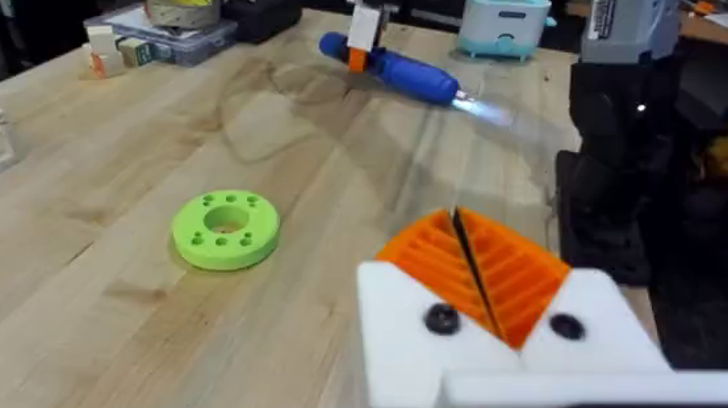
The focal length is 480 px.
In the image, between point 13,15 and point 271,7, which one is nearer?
point 271,7

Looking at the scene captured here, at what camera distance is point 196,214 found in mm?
398

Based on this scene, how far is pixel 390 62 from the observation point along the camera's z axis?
0.645 m

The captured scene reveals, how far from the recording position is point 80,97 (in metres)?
0.584

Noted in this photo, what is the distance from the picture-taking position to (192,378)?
0.302 m

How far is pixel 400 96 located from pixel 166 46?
13.41 inches

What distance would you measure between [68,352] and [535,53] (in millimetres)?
827

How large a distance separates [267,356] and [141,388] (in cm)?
8.0

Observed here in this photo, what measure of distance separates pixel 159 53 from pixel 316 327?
0.529m

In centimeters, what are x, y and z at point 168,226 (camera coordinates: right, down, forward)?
(-17.2, 2.0, 41.3)

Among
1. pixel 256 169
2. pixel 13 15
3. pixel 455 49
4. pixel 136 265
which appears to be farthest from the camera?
pixel 13 15

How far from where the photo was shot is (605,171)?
1.434ft

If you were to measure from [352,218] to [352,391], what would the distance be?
175mm

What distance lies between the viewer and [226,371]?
0.309 meters

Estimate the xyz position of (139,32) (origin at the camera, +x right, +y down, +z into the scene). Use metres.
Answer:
(-0.329, -0.252, 0.685)

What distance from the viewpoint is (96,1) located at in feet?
6.878

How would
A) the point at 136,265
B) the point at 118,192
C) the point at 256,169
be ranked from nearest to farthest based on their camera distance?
the point at 136,265 < the point at 118,192 < the point at 256,169

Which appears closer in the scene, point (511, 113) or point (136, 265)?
point (136, 265)

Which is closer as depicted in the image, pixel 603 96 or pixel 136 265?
pixel 136 265

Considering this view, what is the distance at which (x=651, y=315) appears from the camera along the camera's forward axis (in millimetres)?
386

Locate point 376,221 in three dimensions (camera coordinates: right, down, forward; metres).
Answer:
(0.011, 0.016, 0.447)

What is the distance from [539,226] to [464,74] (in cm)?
36.8

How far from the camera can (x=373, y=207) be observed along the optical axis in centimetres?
46.3
